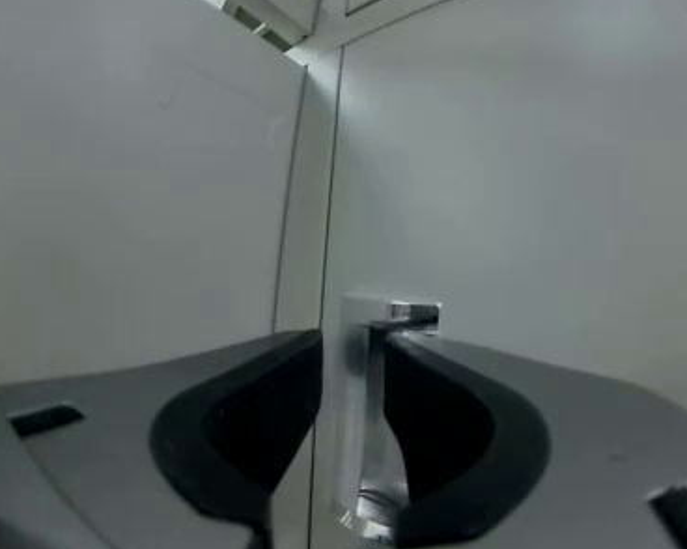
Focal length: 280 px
**Question:** In three-dimensional space, how far apart are the spot at column 385, row 75 and the spot at column 547, row 264?
1. 11.9 cm
2. 25.0 cm
3. 52.5 cm
**Answer:** 1. 11.9 cm

**Question:** Range to the spot at column 215, row 327?
1. 23.2 cm
2. 71.4 cm
3. 13.2 cm
4. 40.7 cm
**Answer:** 3. 13.2 cm

**Question:** Relative to the camera, is the spot at column 385, row 75 nearer than the spot at column 560, row 45?
1. Yes
2. No
**Answer:** 2. No

**Question:** From the camera, how far is the spot at column 267, row 351?
1. 2.8 cm
2. 9.5 cm
3. 5.1 cm
**Answer:** 2. 9.5 cm

**Question:** What is the direct line distance between the spot at column 280, row 83 and the spot at column 267, row 351?
1. 7.6 cm
2. 15.3 cm
**Answer:** 2. 15.3 cm

**Question:** Okay, the spot at column 547, row 264 versus the spot at column 280, row 83: which one's closer to the camera?
1. the spot at column 280, row 83
2. the spot at column 547, row 264
**Answer:** 2. the spot at column 547, row 264

**Question:** Estimate how far from the lens the spot at column 516, row 210 is.
1. 10.2 cm
2. 3.6 cm
3. 2.1 cm
4. 6.1 cm
**Answer:** 1. 10.2 cm

**Question:** How much is the distance from the spot at column 560, row 45 to the spot at column 215, row 327?
1. 19.7 cm
2. 12.6 cm
**Answer:** 1. 19.7 cm

